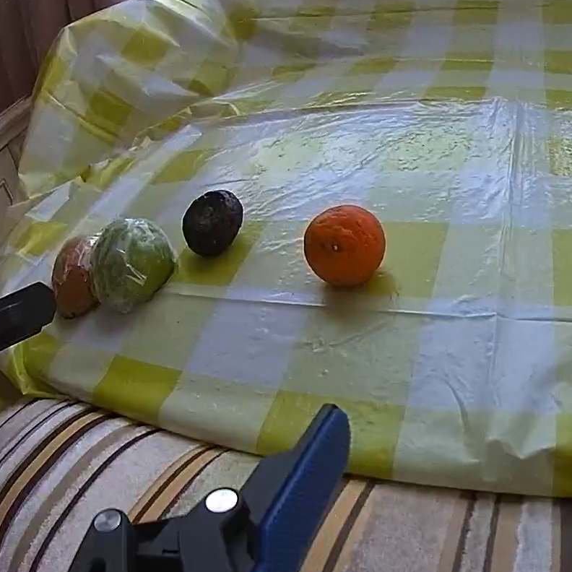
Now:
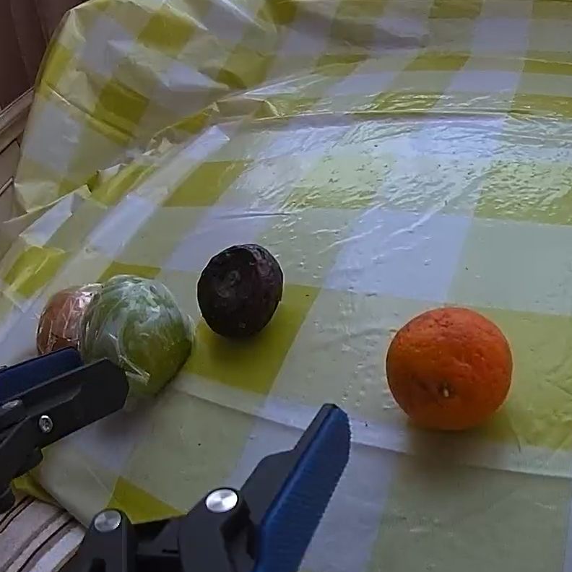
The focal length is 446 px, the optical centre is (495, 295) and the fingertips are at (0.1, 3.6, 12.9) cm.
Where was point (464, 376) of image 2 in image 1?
[347, 237]
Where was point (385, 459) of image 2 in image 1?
[301, 310]
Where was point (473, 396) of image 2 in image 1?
[353, 251]
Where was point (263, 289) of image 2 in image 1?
[229, 216]
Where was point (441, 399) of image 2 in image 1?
[333, 252]
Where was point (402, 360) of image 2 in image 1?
[311, 234]
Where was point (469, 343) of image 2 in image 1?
[350, 218]
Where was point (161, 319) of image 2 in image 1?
[155, 241]
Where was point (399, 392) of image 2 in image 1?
[310, 258]
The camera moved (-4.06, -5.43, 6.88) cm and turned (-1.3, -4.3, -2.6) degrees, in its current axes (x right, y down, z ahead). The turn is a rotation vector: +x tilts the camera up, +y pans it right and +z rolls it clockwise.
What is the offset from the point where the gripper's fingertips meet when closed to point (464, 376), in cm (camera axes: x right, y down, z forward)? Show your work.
Same point in image 1: (347, 237)
Lens distortion: small
Corrected for the turn = (347, 237) rotated by (1.3, 4.3, 2.6) degrees = (386, 222)
Shift in y = 222 − 376 = -154 px
Pixels from centre = 222 − 295 = -73 px
Depth = (focal length × move down − pixels from centre × move ahead) ÷ shift = (446 × (-5.43) − (-73) × 6.88) ÷ (-154) = (-2421.78 − (-502.24)) ÷ (-154) = -1919.54 ÷ (-154) = 12.5 cm
Right of the camera = (x − centre x) × depth ÷ focal length = (464 − 495) × 12.5 ÷ 446 = -0.9 cm
Down from the camera = (y − centre y) × depth ÷ focal length = (376 − 295) × 12.5 ÷ 446 = 2.3 cm
Offset = (right, down, depth) − fingertips = (-0.9, 2.3, 12.5) − (0.1, 3.6, 12.9) = (-1.0, -1.3, -0.4) cm
Between the fingers? maybe
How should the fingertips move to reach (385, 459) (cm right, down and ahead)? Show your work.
Same point in image 1: (301, 310)
Lens distortion: large, but it mostly cancels out here
Corrected for the turn = (301, 310) rotated by (1.3, 4.3, 2.6) degrees = (339, 292)
Shift in y = 292 − 459 = -167 px
Pixels from centre = 292 − 295 = -3 px
Depth = (focal length × move down − pixels from centre × move ahead) ÷ shift = (446 × (-5.43) − (-3) × 6.88) ÷ (-167) = (-2421.78 − (-20.64)) ÷ (-167) = -2401.14 ÷ (-167) = 14.4 cm
Right of the camera ≈ -3.8 cm
Down from the camera ≈ 5.7 cm
Offset = (right, down, depth) − fingertips = (-3.8, 5.7, 14.4) − (0.1, 3.6, 12.9) = (-3.9, 2.1, 1.5) cm
Between the fingers? no
